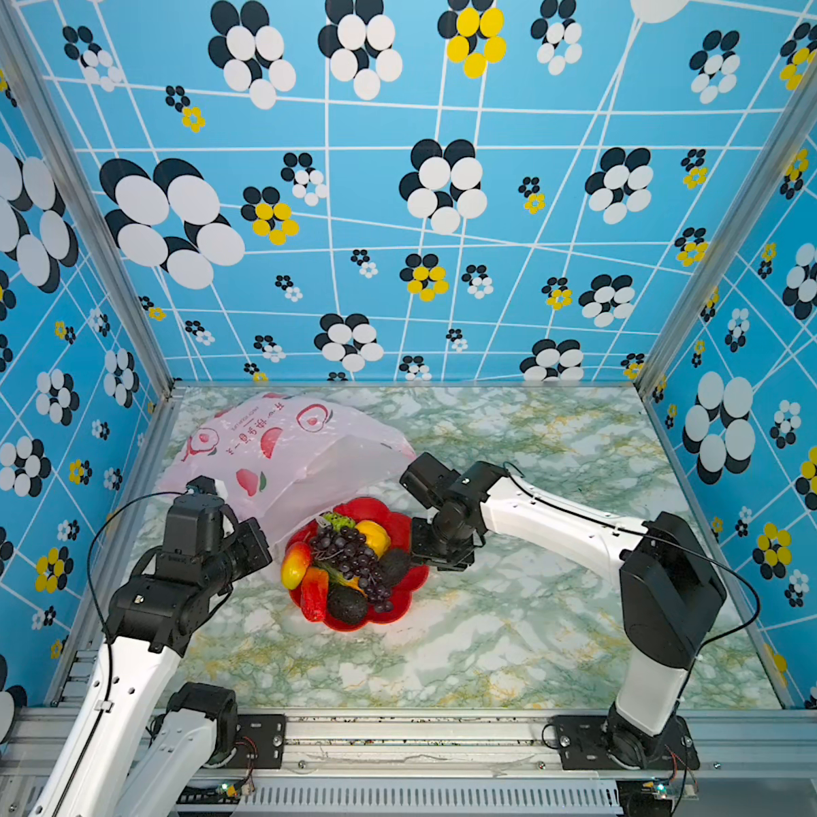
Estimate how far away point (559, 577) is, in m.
0.922
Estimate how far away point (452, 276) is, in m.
1.050
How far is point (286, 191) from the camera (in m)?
0.913
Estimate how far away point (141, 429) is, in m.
1.184
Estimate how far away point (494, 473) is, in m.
0.643
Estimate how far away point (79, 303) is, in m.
0.924
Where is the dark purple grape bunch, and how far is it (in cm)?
(344, 547), 84.9 cm
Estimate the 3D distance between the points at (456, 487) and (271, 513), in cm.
37.3
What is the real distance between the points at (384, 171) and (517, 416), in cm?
59.8
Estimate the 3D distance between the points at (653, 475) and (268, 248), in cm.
92.8
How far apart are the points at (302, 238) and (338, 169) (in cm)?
15.0
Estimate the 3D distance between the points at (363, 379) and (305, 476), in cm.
44.7
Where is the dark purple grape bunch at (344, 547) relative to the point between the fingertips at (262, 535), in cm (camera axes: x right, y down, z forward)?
12.2, 3.8, 8.1
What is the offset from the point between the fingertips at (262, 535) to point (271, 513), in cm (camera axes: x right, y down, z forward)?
-0.8, -1.6, 10.4
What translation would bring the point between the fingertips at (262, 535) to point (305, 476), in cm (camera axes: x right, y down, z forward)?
4.9, -7.9, 12.6
